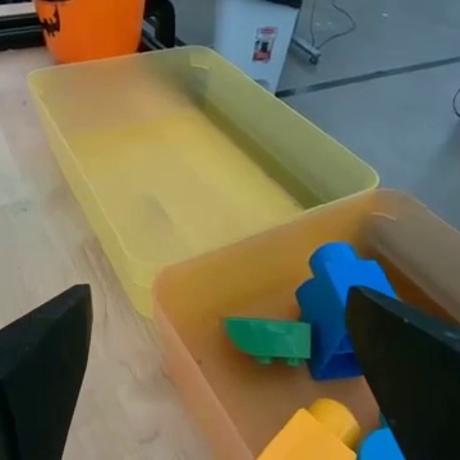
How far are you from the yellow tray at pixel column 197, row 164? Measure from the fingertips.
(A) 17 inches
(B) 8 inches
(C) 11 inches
C
